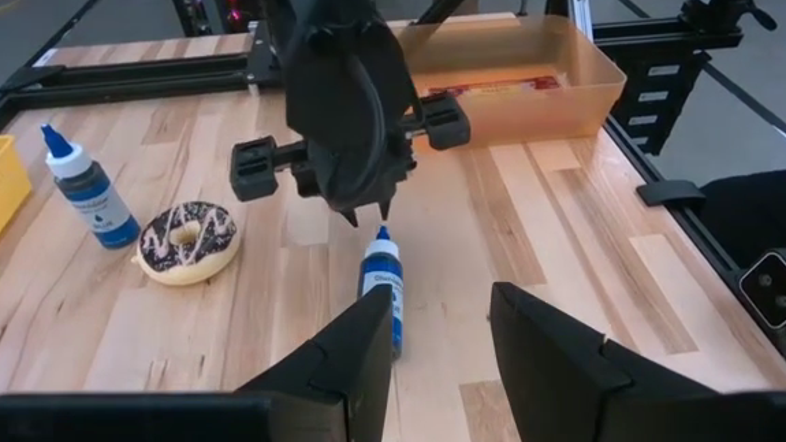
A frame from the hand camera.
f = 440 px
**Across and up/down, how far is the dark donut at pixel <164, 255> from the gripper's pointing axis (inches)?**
Aligning the claw with the dark donut at pixel <164, 255> in the gripper's frame takes 8.1 in left and 3.5 in down.

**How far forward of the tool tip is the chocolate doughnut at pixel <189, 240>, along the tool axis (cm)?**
I'd say 25.5 cm.

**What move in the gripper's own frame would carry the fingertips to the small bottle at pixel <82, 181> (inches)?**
It's 10.7 in left, 1.3 in down and 9.7 in forward.

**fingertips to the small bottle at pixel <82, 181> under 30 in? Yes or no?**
yes

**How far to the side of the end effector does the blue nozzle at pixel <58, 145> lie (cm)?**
Probably 27.9 cm left.

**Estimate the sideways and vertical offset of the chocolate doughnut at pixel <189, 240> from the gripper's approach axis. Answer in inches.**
You'd move 7.8 in left and 3.4 in down.

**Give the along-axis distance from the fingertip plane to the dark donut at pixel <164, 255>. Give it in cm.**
I'd say 22.7 cm.

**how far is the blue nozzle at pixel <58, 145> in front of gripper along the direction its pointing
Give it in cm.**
24.1 cm ahead.

